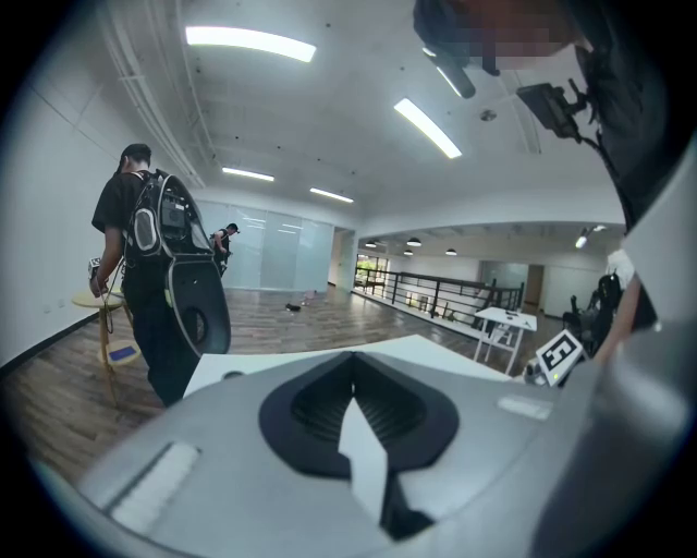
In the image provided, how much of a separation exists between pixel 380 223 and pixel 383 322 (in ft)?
9.705

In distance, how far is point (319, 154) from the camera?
3.324m

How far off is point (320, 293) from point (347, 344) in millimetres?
2993

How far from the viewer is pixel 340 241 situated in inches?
235.53

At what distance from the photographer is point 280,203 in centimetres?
424.1

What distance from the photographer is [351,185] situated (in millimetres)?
4557

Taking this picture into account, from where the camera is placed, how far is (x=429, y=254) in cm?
484.9

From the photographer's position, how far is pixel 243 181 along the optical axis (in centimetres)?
366.4

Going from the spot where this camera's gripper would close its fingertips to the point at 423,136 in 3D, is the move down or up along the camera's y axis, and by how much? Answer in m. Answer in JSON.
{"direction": "up", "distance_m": 2.582}

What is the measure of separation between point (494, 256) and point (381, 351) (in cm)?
520.9

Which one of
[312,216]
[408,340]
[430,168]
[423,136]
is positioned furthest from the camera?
[312,216]

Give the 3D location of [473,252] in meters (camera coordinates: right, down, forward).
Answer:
(3.760, -0.703, 4.335)

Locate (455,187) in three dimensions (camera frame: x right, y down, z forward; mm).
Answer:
(2161, -1787, 2804)

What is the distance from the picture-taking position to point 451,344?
2211mm

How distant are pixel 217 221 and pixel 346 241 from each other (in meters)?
4.008

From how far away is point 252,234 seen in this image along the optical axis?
3.983 meters

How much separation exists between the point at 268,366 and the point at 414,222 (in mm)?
4064

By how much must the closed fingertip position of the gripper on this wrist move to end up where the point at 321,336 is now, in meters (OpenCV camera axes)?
(-0.393, 0.781, 2.049)

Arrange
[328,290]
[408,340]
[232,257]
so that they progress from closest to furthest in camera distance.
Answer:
[408,340] < [232,257] < [328,290]

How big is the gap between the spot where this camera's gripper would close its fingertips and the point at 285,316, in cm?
283.4

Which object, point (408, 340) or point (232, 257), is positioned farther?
point (232, 257)

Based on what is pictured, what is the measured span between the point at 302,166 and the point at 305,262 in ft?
8.505

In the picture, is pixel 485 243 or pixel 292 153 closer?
pixel 292 153

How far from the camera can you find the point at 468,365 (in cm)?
49.1

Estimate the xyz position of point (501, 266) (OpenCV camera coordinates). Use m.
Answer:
(4.390, -0.256, 3.790)

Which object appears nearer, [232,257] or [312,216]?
[232,257]

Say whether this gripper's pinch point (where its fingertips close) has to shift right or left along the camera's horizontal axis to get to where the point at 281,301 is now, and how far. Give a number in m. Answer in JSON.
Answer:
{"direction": "left", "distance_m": 1.521}
